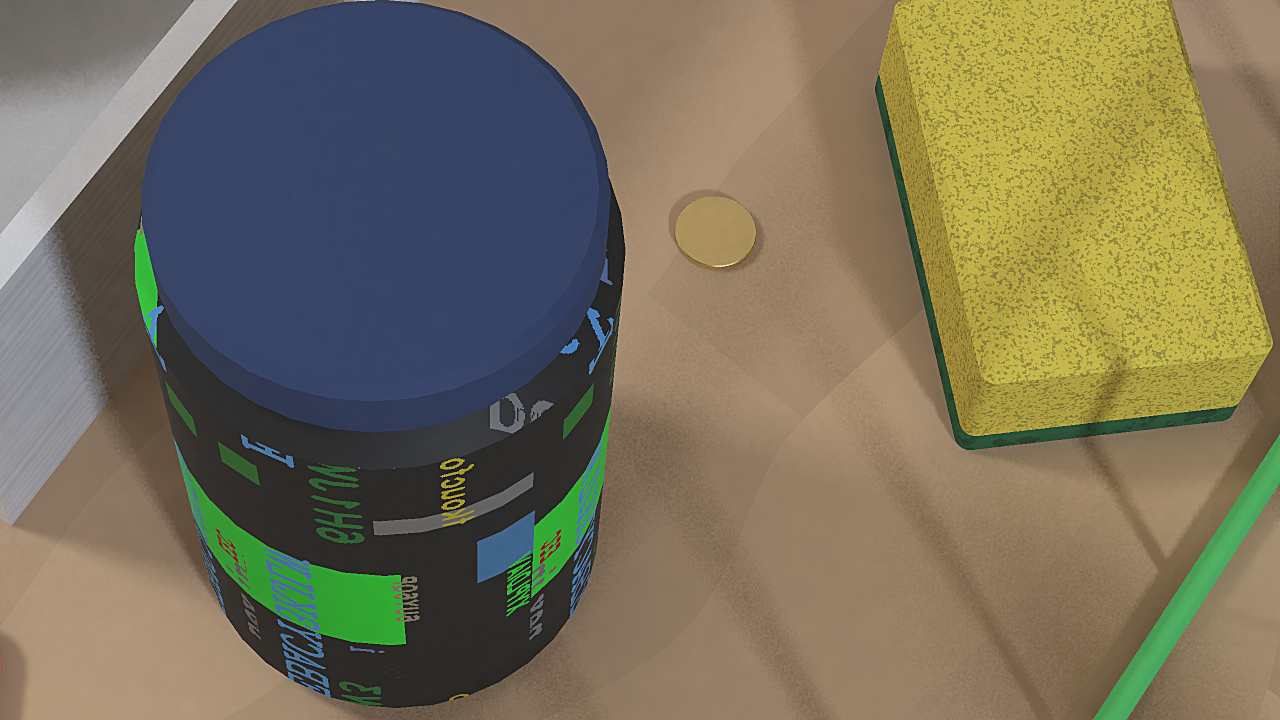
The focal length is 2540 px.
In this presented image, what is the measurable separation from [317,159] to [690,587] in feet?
0.513

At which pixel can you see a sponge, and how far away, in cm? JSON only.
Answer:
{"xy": [1067, 219], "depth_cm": 53.3}

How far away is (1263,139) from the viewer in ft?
1.925

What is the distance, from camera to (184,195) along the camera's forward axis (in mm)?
404

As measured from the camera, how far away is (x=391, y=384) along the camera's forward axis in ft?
1.282

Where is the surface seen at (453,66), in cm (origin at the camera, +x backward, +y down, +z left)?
(-41.8, -4.8, 3.1)

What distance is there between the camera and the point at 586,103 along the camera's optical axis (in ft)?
1.907

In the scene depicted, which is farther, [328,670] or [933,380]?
[933,380]

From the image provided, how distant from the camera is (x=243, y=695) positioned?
512mm

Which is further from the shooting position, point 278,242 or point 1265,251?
point 1265,251

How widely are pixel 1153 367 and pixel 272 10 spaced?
0.638 ft

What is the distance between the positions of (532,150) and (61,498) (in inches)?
6.65

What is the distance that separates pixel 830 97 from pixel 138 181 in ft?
0.554

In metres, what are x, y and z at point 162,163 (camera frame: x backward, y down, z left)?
(-0.407, -0.031, 0.077)

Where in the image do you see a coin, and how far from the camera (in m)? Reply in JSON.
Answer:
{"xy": [715, 233], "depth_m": 0.565}

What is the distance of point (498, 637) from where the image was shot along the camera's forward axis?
48.7 cm

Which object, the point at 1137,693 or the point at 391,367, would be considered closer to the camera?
the point at 391,367

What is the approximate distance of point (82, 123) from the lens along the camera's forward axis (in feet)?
1.864

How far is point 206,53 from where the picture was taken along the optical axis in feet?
1.634
